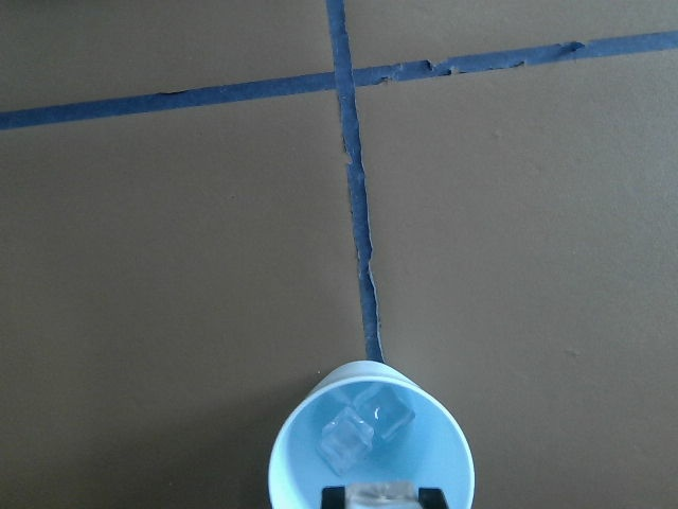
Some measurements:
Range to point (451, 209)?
26.8 cm
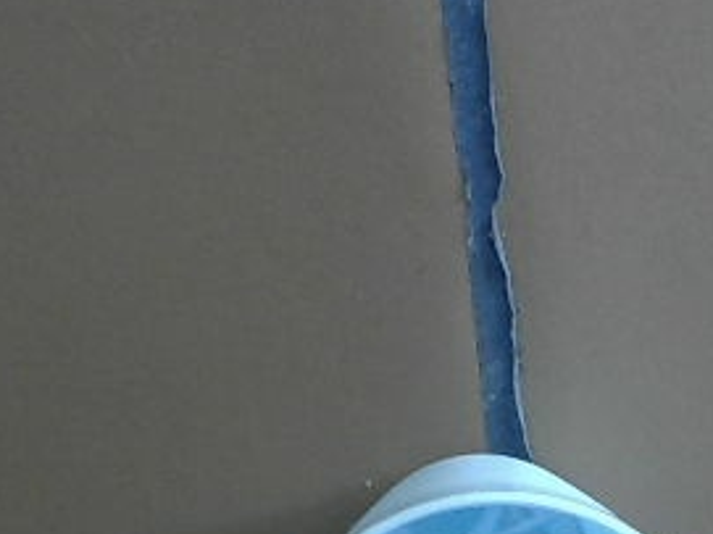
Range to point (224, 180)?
27.0 cm
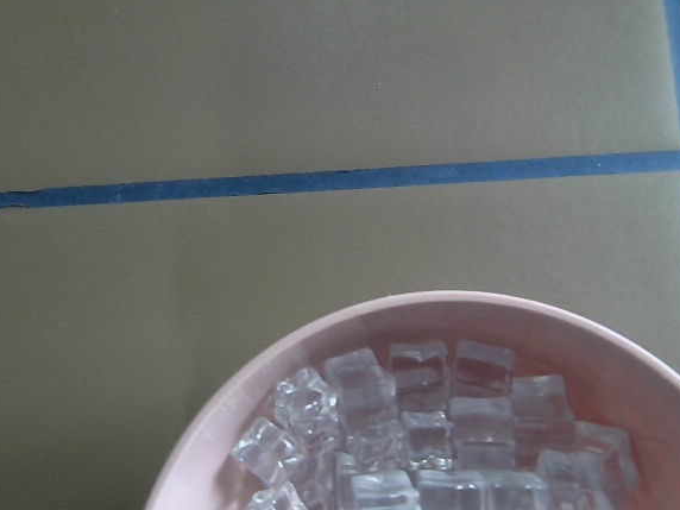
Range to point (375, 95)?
28.5 cm
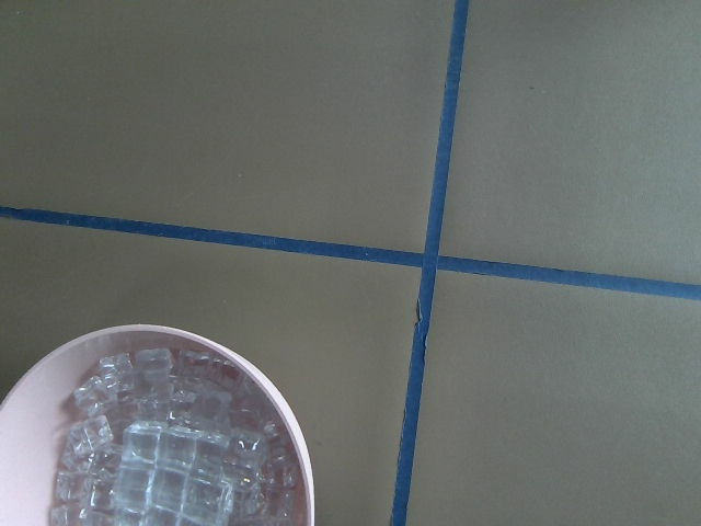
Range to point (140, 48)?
41.5 cm
